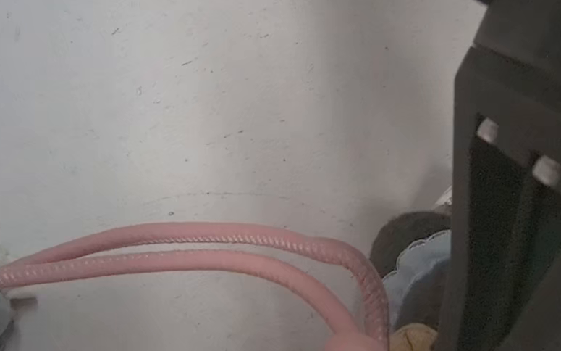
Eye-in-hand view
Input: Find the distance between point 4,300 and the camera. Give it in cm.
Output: 25.8 cm
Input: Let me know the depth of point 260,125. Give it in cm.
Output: 26.9 cm
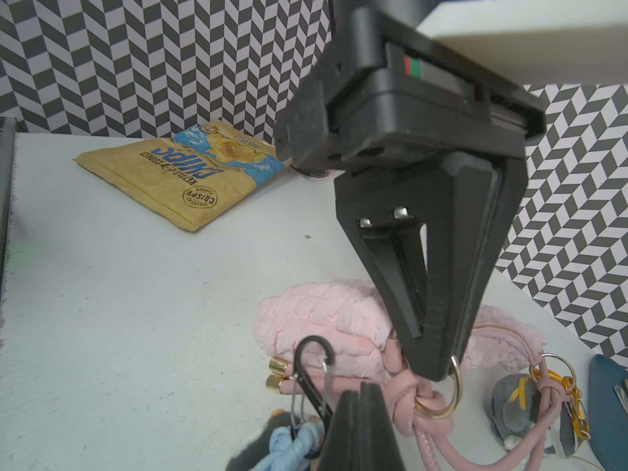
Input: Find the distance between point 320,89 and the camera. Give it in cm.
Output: 7.0 cm
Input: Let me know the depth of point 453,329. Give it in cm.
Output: 8.9 cm
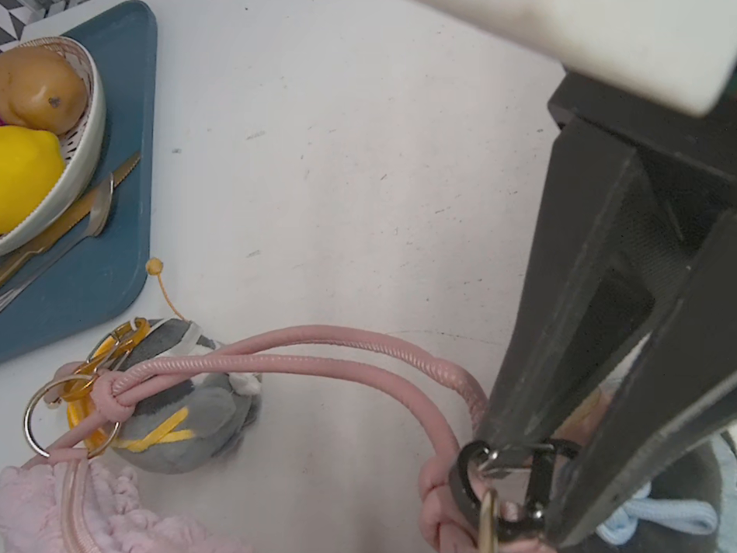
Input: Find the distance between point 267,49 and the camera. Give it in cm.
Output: 42.2 cm
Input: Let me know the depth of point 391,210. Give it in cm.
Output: 32.5 cm
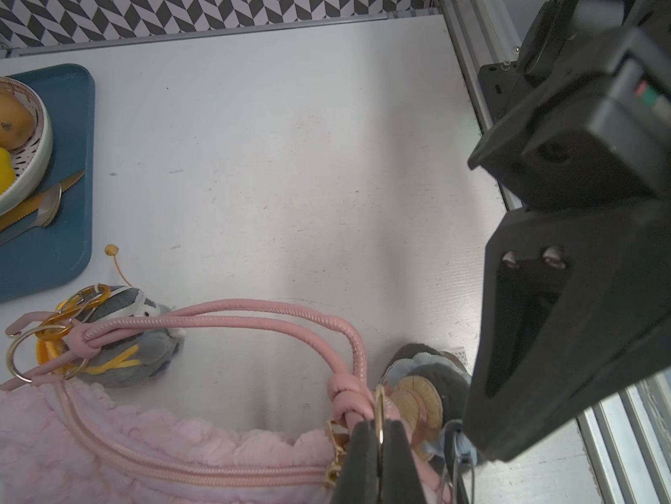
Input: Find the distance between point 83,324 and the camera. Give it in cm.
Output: 20.0 cm
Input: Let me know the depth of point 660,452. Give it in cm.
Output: 21.0 cm
